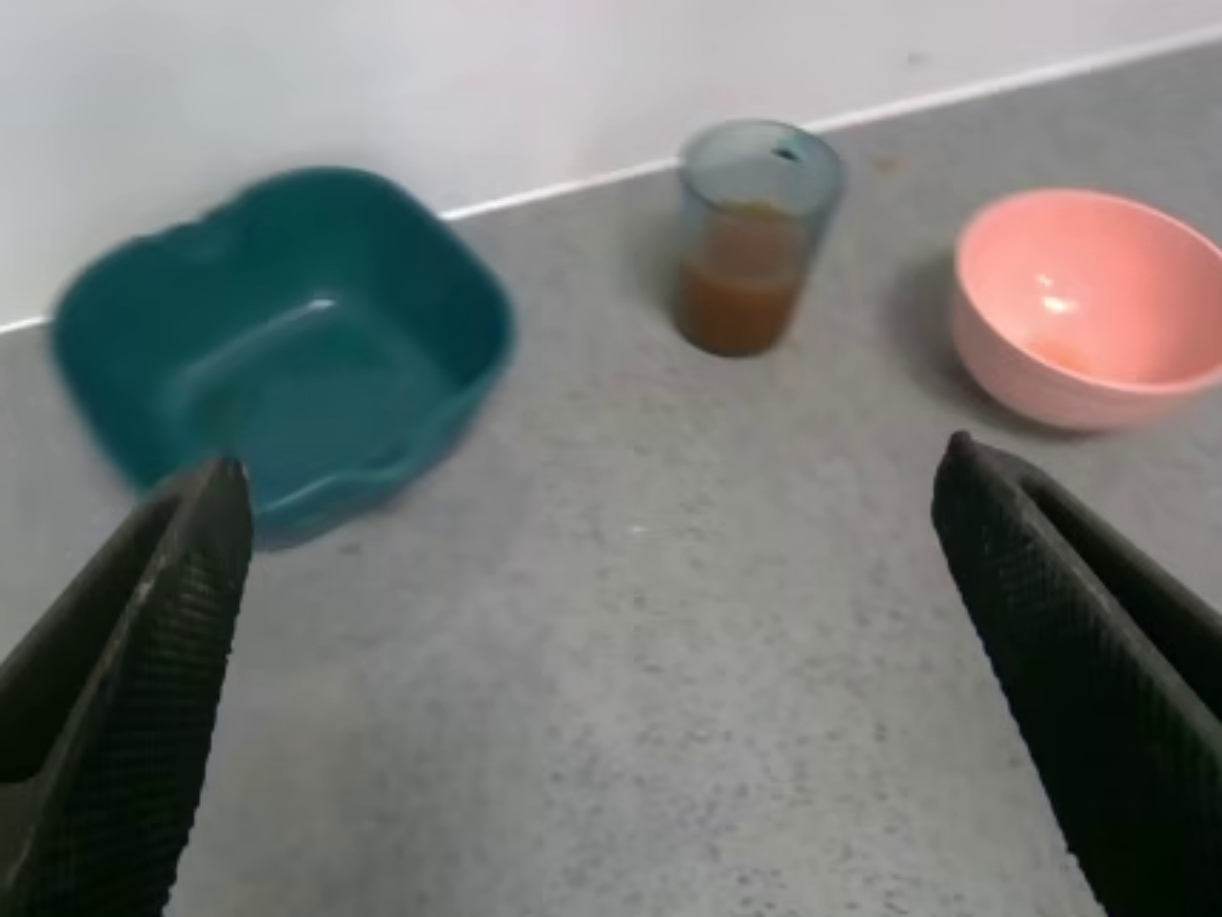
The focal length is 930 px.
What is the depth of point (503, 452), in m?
0.517
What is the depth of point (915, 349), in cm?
54.9
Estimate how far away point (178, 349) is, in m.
0.535
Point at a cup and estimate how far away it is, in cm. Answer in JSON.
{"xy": [755, 232], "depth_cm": 46.3}
